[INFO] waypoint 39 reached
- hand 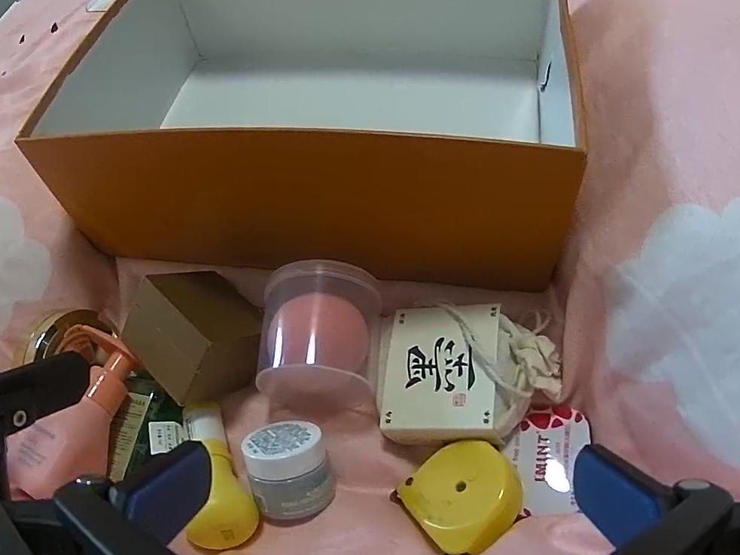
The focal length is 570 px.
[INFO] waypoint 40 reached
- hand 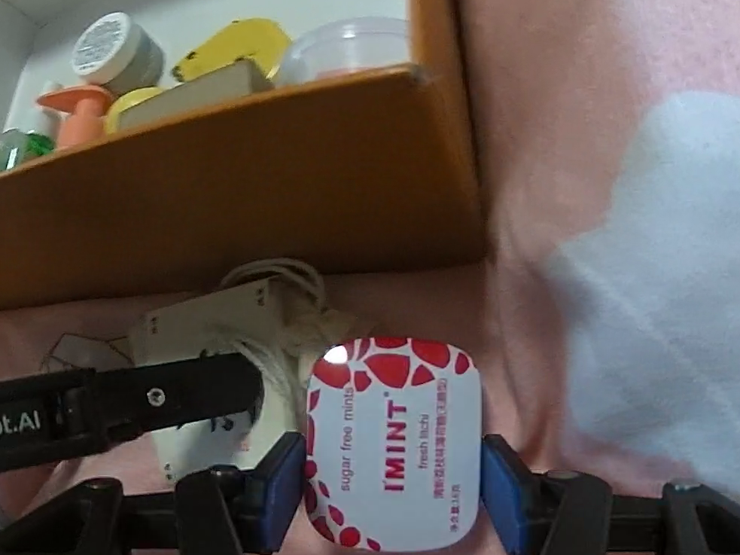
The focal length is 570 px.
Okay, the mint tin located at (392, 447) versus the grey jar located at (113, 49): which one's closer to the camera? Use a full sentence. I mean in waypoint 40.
Weighing the mint tin located at (392, 447) against the grey jar located at (113, 49) for camera distance, the nearer is the mint tin.
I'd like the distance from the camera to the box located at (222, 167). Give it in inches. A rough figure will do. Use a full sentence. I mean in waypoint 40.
The depth of the box located at (222, 167) is 5 in.
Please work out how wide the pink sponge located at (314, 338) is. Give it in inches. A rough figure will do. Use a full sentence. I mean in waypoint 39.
Side to side, the width of the pink sponge located at (314, 338) is about 2 in.
